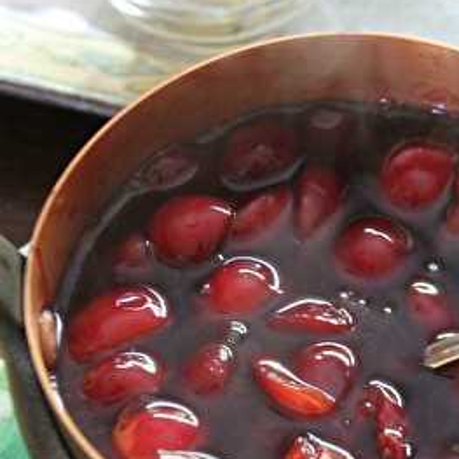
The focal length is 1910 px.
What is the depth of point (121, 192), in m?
0.43
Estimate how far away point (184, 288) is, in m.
0.42
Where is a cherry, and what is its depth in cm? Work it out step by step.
Position in the image: (308, 379)
Opposite edges: (262, 388), (355, 367)
Size in the image = √((355 − 262)² + (388 − 367)²) = 95 px
True size ≈ 2.0 cm
Distance from the camera = focal length × true size / size in the image = 1910 × 2.0 / 95 = 40.2 cm
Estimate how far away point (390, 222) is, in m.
0.44
